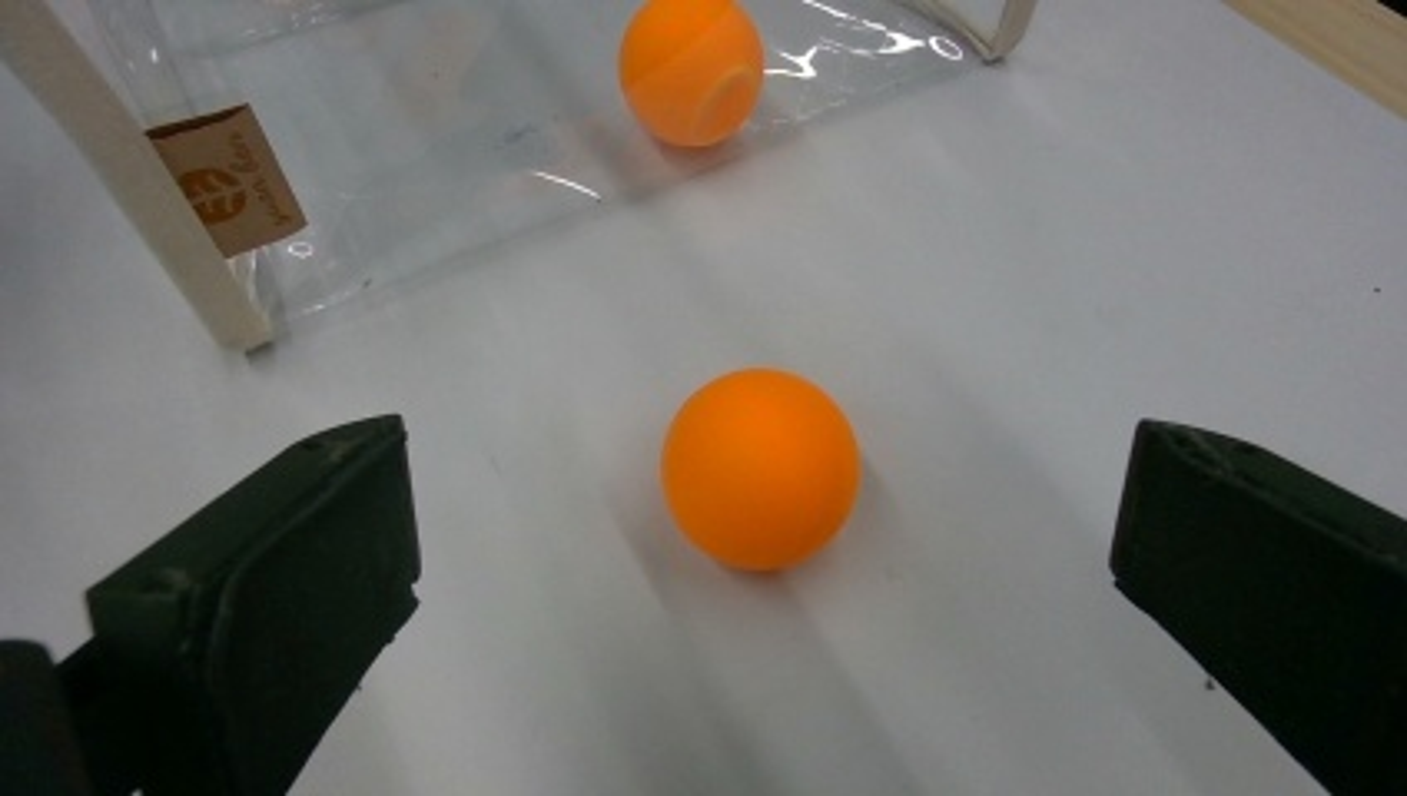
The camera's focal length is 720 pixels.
Query: Scanning the photo from top to bottom, do you reach the small tag at (214, 147) before the orange ball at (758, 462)?
Result: yes
Query: If I exchange the positions of the orange ball and the small tag at (214, 147), which way does the small tag at (214, 147) travel in this photo, right or left?
Result: right
Query: For an arm entering from the right edge of the camera's view, which of the small tag at (214, 147) or the orange ball is first in line?
Result: the orange ball
